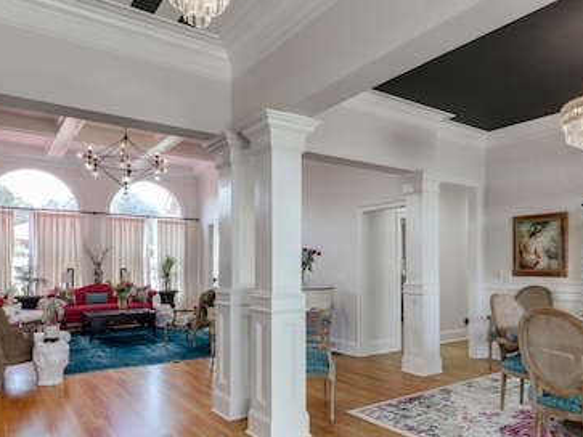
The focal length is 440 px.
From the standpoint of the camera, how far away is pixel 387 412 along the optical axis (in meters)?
3.62

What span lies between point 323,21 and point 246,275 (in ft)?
6.43

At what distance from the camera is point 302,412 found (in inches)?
125

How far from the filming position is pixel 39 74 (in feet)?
10.00

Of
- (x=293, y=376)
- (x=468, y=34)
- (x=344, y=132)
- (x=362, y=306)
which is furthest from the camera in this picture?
(x=362, y=306)

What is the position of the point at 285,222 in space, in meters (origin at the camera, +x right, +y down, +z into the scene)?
(-0.04, 0.05, 3.28)

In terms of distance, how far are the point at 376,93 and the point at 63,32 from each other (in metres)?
2.81

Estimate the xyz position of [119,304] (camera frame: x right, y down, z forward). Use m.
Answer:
(-2.99, 1.54, 7.65)

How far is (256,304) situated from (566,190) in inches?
162

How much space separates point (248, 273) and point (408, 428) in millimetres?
1794

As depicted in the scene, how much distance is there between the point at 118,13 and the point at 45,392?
365cm

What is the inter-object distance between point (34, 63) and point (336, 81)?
197 cm

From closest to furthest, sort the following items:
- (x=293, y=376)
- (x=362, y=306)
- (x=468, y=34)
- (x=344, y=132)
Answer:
1. (x=468, y=34)
2. (x=293, y=376)
3. (x=344, y=132)
4. (x=362, y=306)

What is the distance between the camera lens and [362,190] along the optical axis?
253 inches

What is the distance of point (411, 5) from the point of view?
7.24ft

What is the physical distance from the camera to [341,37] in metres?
2.69

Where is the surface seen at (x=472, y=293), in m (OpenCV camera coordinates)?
(2.54, 1.06, 5.89)

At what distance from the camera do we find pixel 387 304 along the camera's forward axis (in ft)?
21.1

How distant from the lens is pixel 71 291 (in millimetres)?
8858

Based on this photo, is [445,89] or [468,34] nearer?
[468,34]

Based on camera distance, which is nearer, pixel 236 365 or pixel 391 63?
pixel 391 63

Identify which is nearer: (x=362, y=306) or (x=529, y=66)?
(x=529, y=66)

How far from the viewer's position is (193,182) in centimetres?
1163
